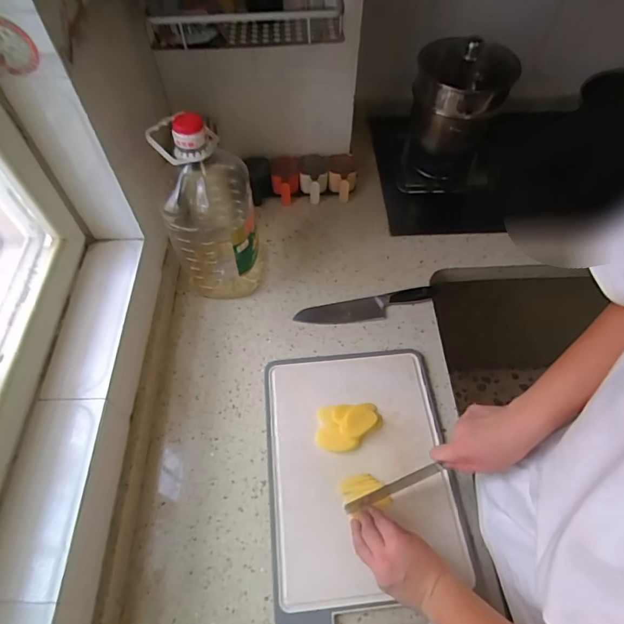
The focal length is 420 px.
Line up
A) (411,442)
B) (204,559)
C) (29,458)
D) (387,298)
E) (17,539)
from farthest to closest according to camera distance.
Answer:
(387,298) → (411,442) → (204,559) → (29,458) → (17,539)

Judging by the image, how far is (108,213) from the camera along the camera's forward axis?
2.272 feet

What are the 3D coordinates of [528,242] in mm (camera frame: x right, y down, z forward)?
(473, -152, 910)

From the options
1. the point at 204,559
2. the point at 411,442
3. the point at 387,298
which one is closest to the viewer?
the point at 204,559

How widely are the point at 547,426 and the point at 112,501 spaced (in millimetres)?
579

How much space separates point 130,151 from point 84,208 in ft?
0.685

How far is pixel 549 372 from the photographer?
51.9cm

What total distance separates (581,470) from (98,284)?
0.709m

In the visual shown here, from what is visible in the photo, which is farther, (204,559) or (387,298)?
(387,298)

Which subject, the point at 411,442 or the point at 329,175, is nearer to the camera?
the point at 411,442

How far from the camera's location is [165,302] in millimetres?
809

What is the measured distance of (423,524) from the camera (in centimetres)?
62.1

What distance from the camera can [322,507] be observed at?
633 millimetres

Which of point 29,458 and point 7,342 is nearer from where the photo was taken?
point 29,458

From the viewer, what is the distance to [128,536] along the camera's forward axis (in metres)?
0.595

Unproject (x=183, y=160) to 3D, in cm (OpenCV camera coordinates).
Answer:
(-19.1, -22.4, 61.7)

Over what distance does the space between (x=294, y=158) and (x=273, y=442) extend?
2.104ft

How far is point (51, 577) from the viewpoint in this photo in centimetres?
47.0

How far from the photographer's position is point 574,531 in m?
0.322

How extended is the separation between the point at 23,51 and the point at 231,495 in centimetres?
64.0

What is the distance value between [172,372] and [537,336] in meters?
1.284

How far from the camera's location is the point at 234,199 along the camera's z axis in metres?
0.795

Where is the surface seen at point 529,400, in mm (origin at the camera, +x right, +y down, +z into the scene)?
(275, 112, 527)
